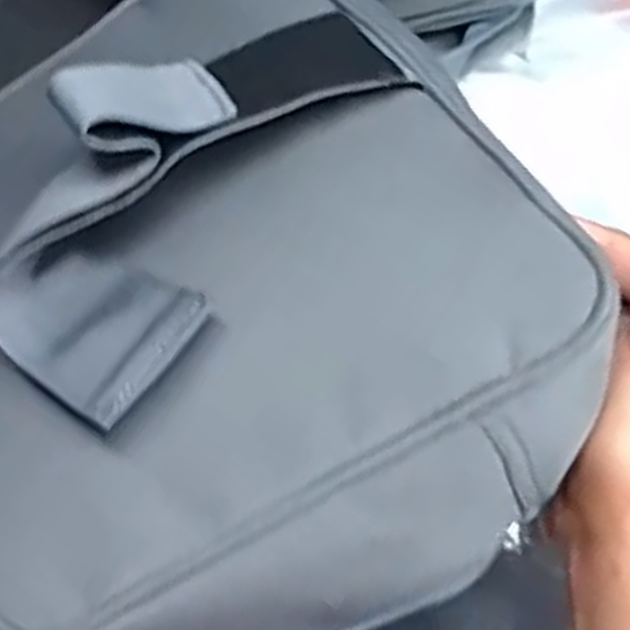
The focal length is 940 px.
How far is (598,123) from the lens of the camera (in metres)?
0.563

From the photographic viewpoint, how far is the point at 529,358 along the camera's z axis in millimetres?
284

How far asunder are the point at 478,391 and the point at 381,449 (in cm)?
3.2

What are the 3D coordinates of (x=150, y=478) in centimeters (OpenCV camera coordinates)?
(-5.1, 4.9, 29.1)

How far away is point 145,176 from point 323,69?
7.4 cm

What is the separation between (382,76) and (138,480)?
156 mm

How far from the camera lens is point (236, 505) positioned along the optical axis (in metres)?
0.284

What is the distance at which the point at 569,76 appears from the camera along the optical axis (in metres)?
0.574

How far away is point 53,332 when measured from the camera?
0.299 meters

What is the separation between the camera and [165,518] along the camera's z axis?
28.5 centimetres

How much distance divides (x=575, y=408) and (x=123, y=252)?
0.489 feet

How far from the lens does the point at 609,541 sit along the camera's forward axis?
0.302 m

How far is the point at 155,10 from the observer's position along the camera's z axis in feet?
1.391

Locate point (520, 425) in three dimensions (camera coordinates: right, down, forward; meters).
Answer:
(0.055, 0.029, 0.285)

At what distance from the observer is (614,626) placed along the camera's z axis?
0.303 m

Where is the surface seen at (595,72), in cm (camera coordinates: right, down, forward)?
(16.2, -14.5, 57.5)
